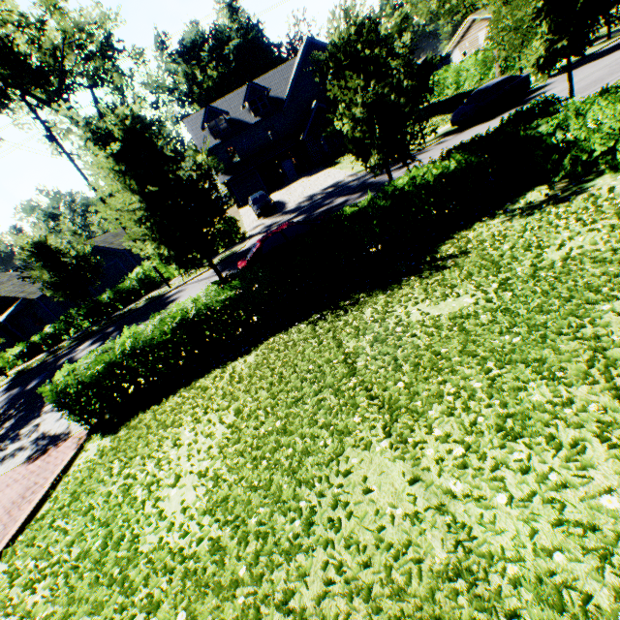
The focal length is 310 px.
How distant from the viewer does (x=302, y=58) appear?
3241cm

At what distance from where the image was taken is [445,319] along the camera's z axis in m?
4.91

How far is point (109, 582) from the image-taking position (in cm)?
367

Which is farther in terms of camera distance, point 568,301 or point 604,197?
point 604,197

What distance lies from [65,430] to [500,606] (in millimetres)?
12151

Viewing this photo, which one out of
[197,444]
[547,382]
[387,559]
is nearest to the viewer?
[387,559]

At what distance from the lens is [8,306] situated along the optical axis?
30250 mm

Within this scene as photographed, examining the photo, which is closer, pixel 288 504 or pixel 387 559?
pixel 387 559

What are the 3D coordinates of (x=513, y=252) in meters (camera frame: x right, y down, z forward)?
(3.70, -1.05, 5.63)

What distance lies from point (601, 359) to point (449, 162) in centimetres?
705

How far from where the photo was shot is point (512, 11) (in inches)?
416

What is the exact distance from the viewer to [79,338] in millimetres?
21219

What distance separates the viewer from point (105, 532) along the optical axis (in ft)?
14.9

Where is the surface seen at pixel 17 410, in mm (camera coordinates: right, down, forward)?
(-13353, 4584, 14172)

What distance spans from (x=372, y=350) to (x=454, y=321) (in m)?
1.35

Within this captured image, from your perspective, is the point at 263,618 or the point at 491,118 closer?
the point at 263,618

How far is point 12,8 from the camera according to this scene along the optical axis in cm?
1677

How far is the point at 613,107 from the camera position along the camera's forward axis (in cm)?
600

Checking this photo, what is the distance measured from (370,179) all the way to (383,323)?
1731 centimetres

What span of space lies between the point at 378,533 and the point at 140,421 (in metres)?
6.94

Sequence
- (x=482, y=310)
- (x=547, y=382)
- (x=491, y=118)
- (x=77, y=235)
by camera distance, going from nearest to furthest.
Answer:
1. (x=547, y=382)
2. (x=482, y=310)
3. (x=491, y=118)
4. (x=77, y=235)

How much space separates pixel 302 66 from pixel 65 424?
1502 inches

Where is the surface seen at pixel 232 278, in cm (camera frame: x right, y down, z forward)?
(-229, -92, 909)
